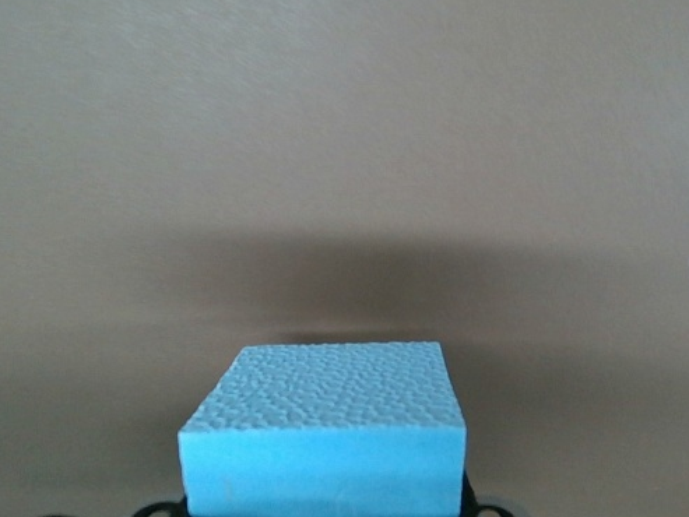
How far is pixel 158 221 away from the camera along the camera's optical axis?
19.8cm

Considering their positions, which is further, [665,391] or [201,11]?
[665,391]

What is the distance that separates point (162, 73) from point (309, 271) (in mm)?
86

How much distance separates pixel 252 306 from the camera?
0.678 ft

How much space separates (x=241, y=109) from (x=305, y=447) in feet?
0.407

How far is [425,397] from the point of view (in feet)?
0.406

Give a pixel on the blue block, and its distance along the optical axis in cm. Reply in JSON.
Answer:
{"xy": [324, 459], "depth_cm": 11.2}

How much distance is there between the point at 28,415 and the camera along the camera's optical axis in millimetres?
211

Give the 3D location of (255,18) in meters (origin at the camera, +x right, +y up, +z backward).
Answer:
(-0.030, 0.081, -0.185)

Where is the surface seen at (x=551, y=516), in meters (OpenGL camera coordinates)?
(0.091, -0.113, -0.230)

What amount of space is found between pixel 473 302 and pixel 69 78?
16.4 centimetres

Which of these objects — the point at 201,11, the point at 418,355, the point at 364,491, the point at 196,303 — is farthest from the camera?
the point at 196,303

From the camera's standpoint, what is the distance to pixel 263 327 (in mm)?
209

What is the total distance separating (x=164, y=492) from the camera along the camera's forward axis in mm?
220

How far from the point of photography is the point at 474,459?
0.726ft

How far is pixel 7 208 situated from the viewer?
7.65 inches

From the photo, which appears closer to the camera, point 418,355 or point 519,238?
point 418,355

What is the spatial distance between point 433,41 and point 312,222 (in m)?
0.078
